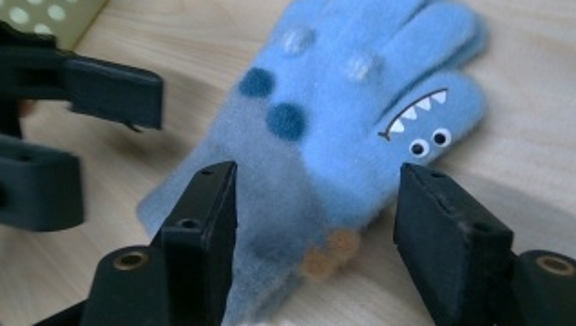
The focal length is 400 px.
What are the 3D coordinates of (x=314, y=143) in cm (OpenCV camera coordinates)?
(0.9, -0.6, 13.2)

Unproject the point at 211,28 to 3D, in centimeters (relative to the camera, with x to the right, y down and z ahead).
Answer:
(-4.1, -7.1, 20.6)

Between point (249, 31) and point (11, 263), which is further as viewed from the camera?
point (11, 263)

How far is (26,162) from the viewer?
0.095 metres

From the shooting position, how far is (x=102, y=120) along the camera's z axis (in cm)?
22.2

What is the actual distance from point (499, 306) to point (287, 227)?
6.8 centimetres

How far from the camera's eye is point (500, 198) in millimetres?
116

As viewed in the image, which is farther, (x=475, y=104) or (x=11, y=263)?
(x=11, y=263)

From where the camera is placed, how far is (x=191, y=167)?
0.131 metres

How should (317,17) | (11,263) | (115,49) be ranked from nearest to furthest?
(317,17) → (11,263) → (115,49)

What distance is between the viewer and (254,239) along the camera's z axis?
0.125 metres

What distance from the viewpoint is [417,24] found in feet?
0.443

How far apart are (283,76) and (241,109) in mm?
19

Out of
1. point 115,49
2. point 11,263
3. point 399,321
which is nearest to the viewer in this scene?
point 399,321

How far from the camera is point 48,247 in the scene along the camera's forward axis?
8.04 inches

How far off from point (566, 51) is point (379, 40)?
0.056 metres

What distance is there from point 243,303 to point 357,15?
0.107m

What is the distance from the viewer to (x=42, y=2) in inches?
9.40

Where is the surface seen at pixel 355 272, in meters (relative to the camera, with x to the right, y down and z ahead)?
(0.022, 0.035, 0.127)

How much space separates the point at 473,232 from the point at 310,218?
6.3 centimetres

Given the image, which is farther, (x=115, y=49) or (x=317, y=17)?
(x=115, y=49)

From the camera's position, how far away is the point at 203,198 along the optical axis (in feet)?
0.265

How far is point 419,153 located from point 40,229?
0.362ft
